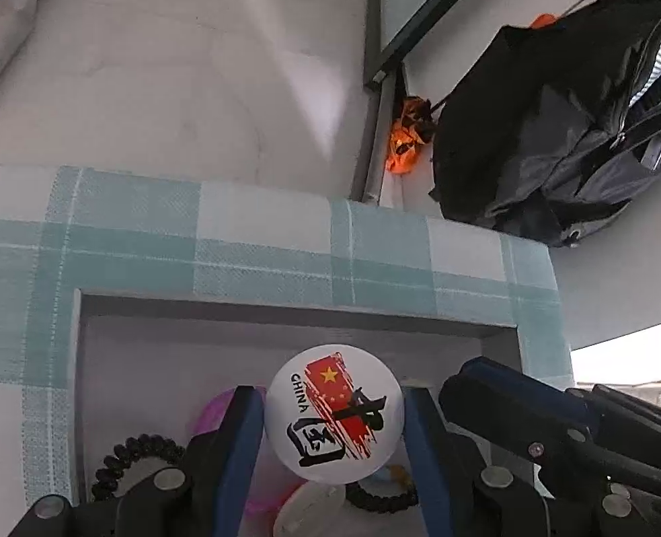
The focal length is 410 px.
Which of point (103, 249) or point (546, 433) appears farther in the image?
point (103, 249)

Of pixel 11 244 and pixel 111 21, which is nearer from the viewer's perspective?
pixel 11 244

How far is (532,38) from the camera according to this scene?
42.9cm

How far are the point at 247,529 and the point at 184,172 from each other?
0.635 m

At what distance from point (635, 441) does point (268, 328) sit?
168 millimetres

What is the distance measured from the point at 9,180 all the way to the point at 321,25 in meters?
1.095

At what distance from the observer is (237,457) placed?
0.084m

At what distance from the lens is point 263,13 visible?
94.4cm

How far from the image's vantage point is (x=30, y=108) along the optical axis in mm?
564

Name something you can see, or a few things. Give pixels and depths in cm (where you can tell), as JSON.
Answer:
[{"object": "black bead bracelet", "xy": [136, 457]}, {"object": "black backpack", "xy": [614, 110], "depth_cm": 27.6}, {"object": "white disc", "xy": [304, 517], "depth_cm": 14.8}, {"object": "pink ring", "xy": [220, 413]}, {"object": "round white badge", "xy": [335, 413], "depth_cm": 11.3}, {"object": "grey open box", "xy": [298, 322], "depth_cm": 14.5}]

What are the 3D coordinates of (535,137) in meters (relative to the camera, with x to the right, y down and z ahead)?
(0.213, -0.140, 0.381)

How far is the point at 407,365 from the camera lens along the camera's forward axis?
206mm

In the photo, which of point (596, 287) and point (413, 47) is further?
point (413, 47)

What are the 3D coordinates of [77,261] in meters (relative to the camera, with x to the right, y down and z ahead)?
(-0.109, -0.005, 0.155)

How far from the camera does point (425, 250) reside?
254 millimetres

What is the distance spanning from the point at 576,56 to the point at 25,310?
18.21 inches

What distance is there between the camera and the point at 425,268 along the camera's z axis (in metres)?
0.248

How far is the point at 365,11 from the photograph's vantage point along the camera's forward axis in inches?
46.47
